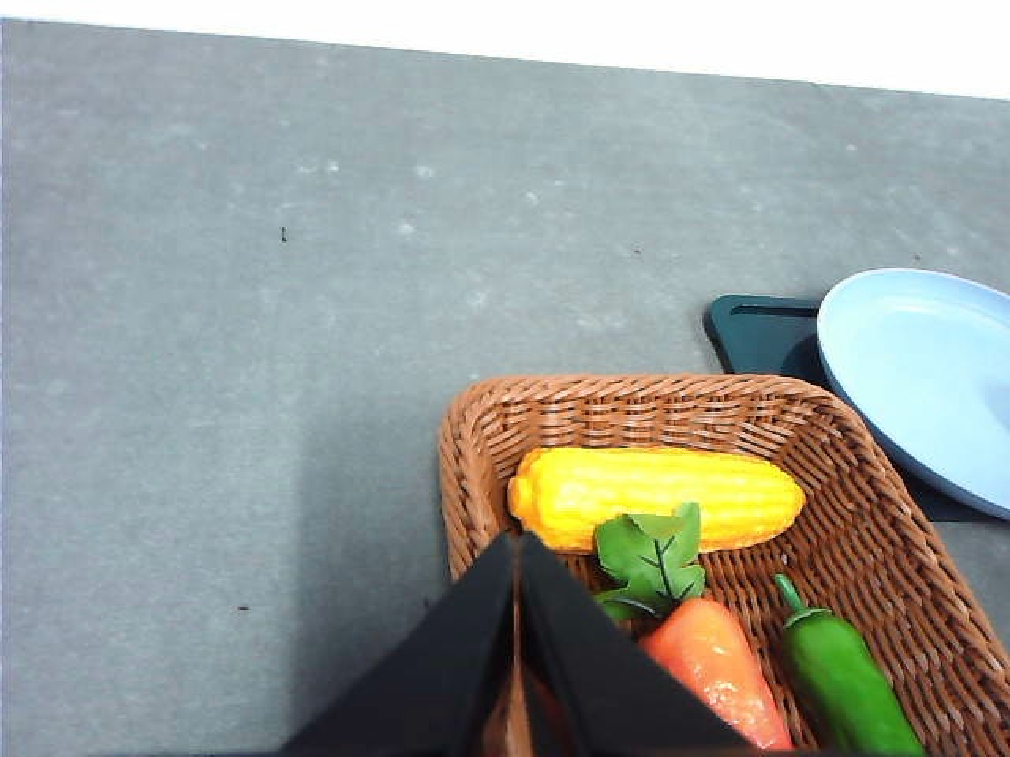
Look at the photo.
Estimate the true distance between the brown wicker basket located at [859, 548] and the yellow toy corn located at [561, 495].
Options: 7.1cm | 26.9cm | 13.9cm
13.9cm
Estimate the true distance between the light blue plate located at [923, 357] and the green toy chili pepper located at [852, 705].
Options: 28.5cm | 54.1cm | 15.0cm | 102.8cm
28.5cm
